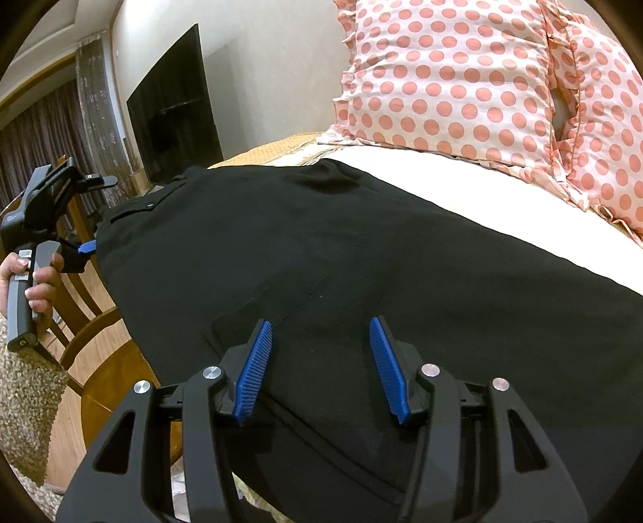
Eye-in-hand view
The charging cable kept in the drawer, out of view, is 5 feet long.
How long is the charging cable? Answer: 5 feet
What's the difference between how far the TV located at 173,117 is and how far the pants located at 362,250 is from the camera in meters? A rough figure will do. Number only. Answer: 0.59
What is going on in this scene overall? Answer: A gripper with dark jaws is held over a black garment spread out on a bed with a white sheet. Pink polka-dot pillows lie at the far side, and a flat screen and curtains are in the background. At the left, a hand in a fuzzy sleeve holds another handheld device near a wooden chair.
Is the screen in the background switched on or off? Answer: Off
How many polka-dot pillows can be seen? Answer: There are two polka-dot pillows.
